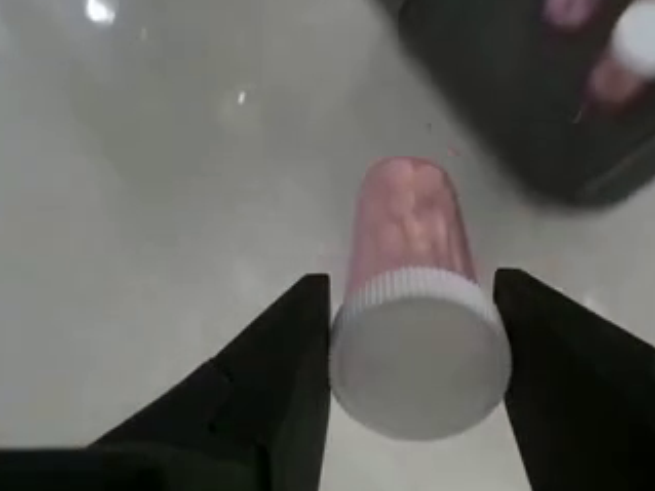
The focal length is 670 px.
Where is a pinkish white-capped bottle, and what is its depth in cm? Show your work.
Location: (413, 305)
Edge pixels: (343, 298), (491, 298)
Apparent span = 491 − 343 = 148 px
True span ≈ 2.0 cm
Depth = focal length × true span / apparent span = 670 × 2.0 / 148 = 9.1 cm
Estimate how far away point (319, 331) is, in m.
0.087
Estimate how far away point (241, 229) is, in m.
0.312
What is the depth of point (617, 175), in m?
0.290
